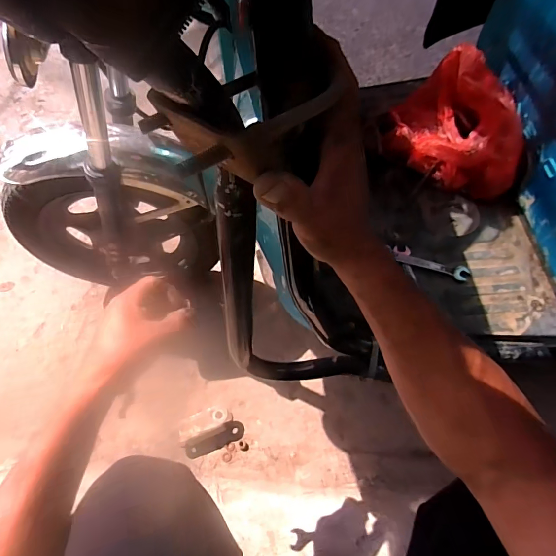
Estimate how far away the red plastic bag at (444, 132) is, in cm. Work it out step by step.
Opposite edges: (415, 89), (512, 185)
True size ≈ 25.0 cm
Size in the image = √((512 - 415)² + (185 - 89)²) = 136 px
Focal length ≈ 380 px
Distance = focal length × true size / size in the image = 380 × 25.0 / 136 = 69.9 cm
